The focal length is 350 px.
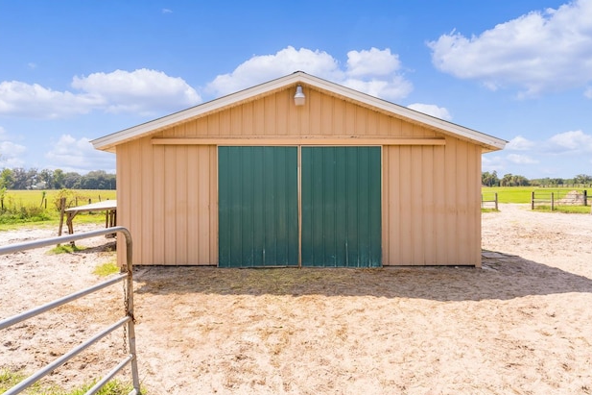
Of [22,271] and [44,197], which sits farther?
[44,197]

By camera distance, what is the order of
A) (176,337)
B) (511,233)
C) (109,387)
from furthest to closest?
(511,233) → (176,337) → (109,387)

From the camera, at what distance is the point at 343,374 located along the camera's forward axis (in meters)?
2.99

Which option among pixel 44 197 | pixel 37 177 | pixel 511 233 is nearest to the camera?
pixel 511 233

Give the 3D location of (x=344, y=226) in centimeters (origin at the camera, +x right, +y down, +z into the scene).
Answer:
(95, 56, 678)

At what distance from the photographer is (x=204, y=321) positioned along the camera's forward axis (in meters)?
4.18

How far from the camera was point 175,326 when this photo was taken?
403cm

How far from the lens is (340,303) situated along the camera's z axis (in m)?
4.78

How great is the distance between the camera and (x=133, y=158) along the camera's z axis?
21.8 ft

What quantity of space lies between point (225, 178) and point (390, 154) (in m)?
3.21

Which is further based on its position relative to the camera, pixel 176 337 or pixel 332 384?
pixel 176 337

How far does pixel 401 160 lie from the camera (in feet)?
22.3

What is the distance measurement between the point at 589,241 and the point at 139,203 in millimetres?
11870

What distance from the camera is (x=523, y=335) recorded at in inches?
147

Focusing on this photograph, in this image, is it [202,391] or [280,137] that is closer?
[202,391]

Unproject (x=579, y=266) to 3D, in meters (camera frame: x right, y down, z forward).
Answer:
(5.70, 1.39, 7.06)

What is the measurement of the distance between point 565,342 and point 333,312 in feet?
7.94

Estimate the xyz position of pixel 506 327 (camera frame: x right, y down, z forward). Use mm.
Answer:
(2374, 1463, 3964)

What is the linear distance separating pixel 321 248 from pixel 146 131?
12.9 ft

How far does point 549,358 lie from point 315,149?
4721 millimetres

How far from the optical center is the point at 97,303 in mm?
4819

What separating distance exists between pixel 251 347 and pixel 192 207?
383cm

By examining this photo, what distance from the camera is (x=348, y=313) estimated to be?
4.39m
